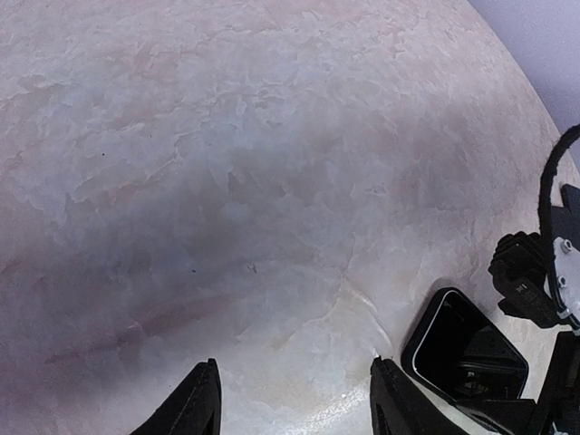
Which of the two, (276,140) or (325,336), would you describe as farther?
(276,140)

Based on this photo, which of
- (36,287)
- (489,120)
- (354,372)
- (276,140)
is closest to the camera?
(36,287)

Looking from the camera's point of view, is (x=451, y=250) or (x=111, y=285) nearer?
(x=111, y=285)

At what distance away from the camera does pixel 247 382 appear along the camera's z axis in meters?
0.172

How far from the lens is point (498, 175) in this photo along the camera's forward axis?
0.293 metres

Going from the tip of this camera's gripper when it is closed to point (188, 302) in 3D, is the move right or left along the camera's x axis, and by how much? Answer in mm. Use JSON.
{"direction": "left", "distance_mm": 61}

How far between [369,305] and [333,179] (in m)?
0.092

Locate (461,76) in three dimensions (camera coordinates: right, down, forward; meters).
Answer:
(0.210, -0.174, 0.328)

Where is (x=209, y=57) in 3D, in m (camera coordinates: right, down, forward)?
(-0.065, -0.129, 0.229)

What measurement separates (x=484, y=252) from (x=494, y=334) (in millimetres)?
76

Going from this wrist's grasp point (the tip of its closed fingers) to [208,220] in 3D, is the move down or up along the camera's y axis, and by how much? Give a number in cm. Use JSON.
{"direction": "up", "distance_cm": 4.9}

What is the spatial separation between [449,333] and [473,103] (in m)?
0.262

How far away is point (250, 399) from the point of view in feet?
0.556

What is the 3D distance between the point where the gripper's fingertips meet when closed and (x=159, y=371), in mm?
108

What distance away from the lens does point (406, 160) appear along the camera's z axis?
255 mm

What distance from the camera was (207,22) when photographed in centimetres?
24.1

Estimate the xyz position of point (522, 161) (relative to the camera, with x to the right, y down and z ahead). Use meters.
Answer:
(0.286, -0.070, 0.320)

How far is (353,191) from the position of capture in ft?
0.754

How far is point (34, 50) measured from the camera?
18.6 centimetres

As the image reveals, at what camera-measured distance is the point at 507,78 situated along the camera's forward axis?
14.83 inches

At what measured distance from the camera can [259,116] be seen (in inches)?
8.89

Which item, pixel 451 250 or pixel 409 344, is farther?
pixel 451 250

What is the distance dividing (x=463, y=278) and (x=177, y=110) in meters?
0.261

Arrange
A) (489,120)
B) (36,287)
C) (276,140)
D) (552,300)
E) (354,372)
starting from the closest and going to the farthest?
(552,300)
(36,287)
(354,372)
(276,140)
(489,120)

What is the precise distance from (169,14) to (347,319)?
0.289 m

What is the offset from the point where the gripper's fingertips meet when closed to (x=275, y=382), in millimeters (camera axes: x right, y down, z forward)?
(-11, 49, 82)

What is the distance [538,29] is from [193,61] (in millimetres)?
606
